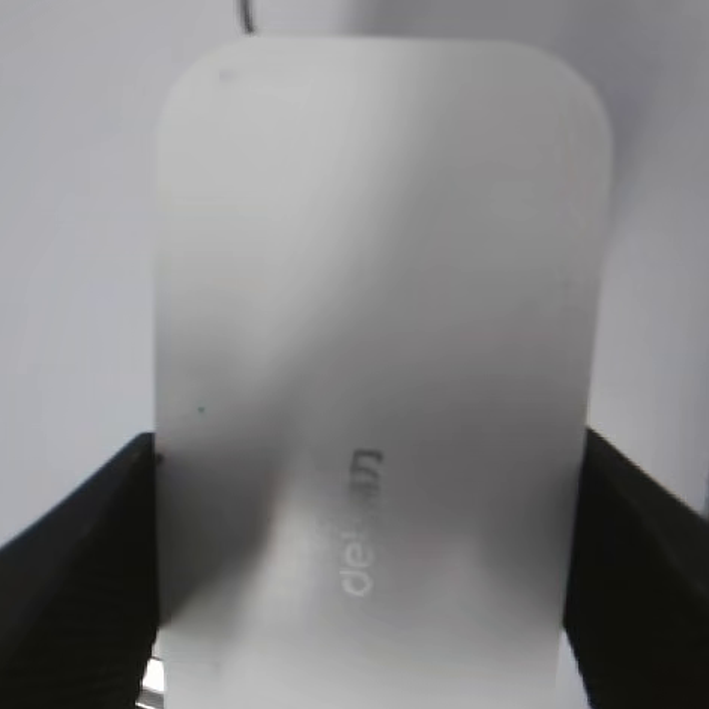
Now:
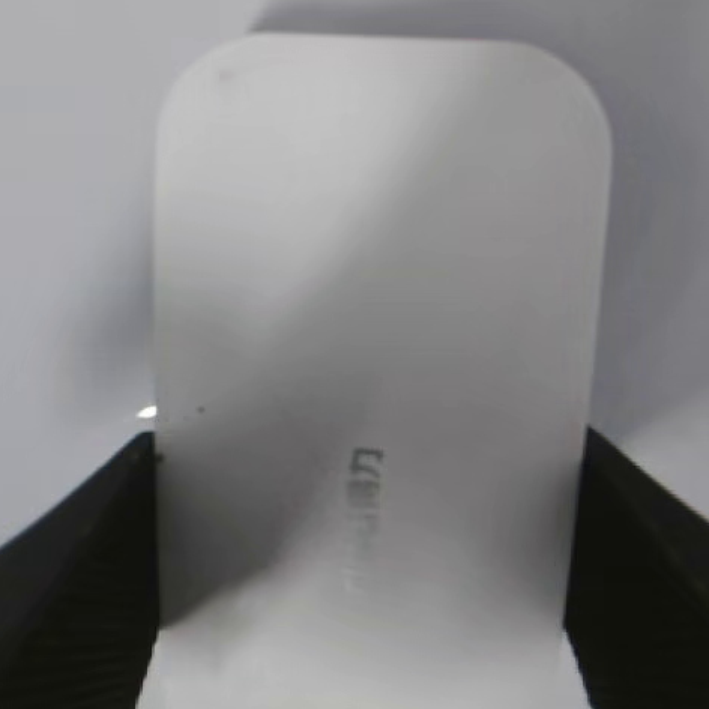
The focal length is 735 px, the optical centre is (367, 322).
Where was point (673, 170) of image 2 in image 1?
out of view
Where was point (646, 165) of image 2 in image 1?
out of view
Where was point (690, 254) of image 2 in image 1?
out of view
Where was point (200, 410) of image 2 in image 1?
moved
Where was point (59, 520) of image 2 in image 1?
on the gripper
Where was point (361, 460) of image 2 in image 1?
moved
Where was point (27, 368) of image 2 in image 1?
out of view
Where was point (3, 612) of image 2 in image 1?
on the gripper
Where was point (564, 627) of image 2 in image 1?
on the gripper
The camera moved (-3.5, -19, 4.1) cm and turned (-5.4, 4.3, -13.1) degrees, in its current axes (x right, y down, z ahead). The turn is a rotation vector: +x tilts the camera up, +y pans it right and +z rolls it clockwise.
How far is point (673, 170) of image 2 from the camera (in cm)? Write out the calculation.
In image 1: out of view, so can't triangulate
Estimated depth: about 13.5 cm
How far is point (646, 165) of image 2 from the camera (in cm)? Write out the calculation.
In image 1: out of view, so can't triangulate
Estimated depth: about 13.5 cm
